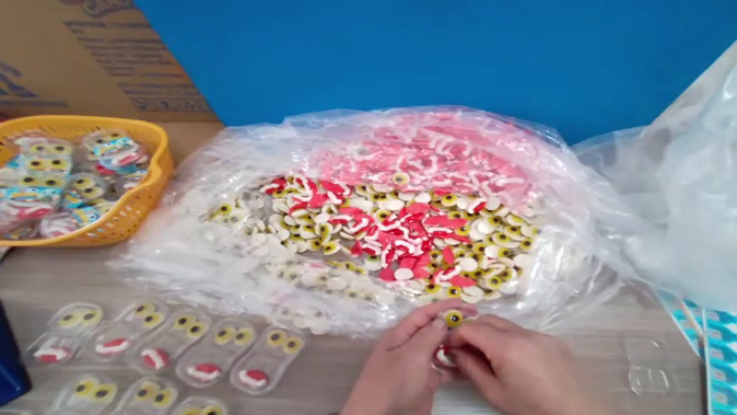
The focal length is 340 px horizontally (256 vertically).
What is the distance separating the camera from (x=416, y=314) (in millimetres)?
311

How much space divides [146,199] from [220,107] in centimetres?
17.5

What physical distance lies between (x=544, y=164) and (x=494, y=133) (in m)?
0.082

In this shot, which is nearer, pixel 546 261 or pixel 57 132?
pixel 546 261

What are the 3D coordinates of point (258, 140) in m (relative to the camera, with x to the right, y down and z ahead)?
(-0.128, -0.107, 0.439)

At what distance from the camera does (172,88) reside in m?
0.557

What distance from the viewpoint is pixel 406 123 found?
0.434 meters

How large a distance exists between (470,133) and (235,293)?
363mm

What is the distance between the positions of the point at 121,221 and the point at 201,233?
83mm

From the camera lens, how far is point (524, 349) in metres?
0.224

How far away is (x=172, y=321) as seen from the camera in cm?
39.6

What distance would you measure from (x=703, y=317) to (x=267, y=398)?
19.24 inches

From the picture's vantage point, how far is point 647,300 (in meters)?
0.354

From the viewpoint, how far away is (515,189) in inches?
15.21

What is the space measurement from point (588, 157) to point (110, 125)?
0.633 m

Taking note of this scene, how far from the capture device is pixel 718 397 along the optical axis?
28.5cm

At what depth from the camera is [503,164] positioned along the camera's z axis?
0.395m

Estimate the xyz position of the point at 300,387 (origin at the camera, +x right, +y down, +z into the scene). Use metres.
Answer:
(-0.065, 0.237, 0.345)

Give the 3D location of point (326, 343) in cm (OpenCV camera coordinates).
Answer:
(-4.1, 18.8, 35.7)
